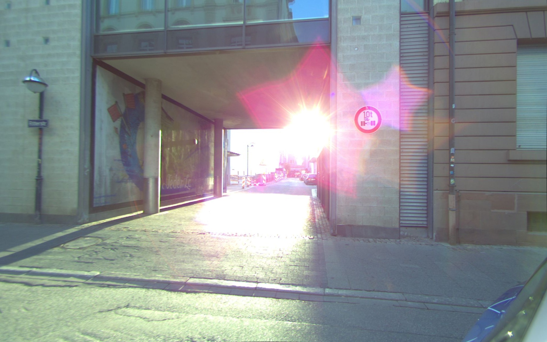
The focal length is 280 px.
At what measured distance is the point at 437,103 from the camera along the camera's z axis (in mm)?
5853

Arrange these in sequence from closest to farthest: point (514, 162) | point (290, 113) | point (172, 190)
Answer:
point (514, 162) < point (172, 190) < point (290, 113)

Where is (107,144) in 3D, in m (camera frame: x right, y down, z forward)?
(-4.57, -0.64, 7.99)

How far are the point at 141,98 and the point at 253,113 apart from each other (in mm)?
6054

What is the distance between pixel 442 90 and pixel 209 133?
40.4ft

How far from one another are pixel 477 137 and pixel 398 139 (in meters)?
1.50

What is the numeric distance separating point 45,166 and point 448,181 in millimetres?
9551

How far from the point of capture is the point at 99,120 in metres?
7.66

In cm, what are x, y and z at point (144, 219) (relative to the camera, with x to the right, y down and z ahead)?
(-349, 138, 787)

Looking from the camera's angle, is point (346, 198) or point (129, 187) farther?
point (129, 187)

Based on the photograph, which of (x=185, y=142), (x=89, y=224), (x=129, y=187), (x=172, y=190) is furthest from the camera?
(x=185, y=142)

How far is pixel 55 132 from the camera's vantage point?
7238 millimetres

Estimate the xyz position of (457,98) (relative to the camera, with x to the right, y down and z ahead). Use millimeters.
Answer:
(3873, -1379, 5825)

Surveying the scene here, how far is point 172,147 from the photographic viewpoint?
11730mm

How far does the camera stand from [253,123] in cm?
1754

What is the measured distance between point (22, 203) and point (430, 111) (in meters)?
10.2

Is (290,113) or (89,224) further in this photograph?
(290,113)

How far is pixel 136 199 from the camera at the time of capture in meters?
9.36

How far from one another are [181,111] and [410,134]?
9.58m

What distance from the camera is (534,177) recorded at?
560cm

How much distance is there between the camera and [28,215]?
7.34 m

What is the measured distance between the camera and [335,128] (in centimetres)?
626

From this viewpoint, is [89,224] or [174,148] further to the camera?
[174,148]
